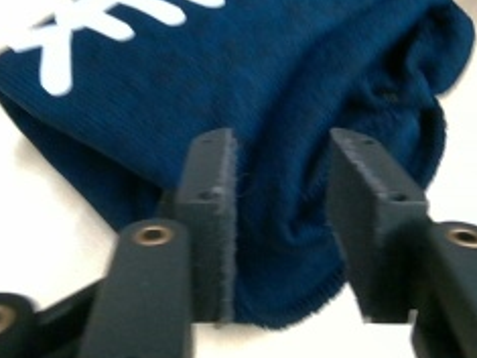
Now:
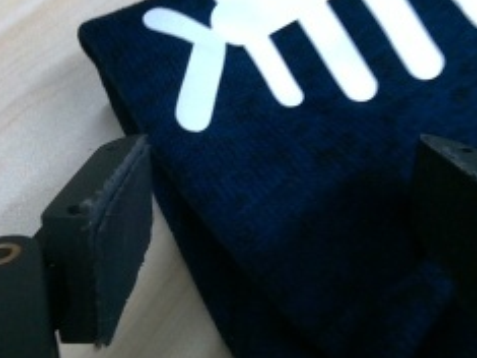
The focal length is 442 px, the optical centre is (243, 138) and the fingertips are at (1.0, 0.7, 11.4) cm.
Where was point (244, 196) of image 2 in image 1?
[110, 120]
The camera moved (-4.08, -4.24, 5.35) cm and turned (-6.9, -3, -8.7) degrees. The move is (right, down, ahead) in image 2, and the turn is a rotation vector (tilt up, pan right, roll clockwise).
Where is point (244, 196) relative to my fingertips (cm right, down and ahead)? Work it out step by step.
Same point in image 1: (110, 120)
Lens distortion: small
Without the rotation = (110, 120) rotated by (6.9, 3, 8.7) degrees = (141, 49)
Parallax in y = 49 - 196 = -147 px
Pixels from centre = 49 - 138 = -89 px
Depth = (focal length · move down - pixels from centre · move ahead) / parallax = (442 · (-4.24) - (-89) · 5.35) / (-147) = (-1874.08 - (-476.15)) / (-147) = -1397.93 / (-147) = 9.5 cm
Right of the camera = (x - centre x) · depth / focal length = (244 - 243) · 9.5 / 442 = 0.0 cm
Down from the camera = (y - centre y) · depth / focal length = (196 - 138) · 9.5 / 442 = 1.2 cm
Offset = (right, down, depth) - fingertips = (0.0, 1.2, 9.5) - (1.0, 0.7, 11.4) = (-1.0, 0.5, -1.9) cm
Would the fingertips close on that exact spot? yes
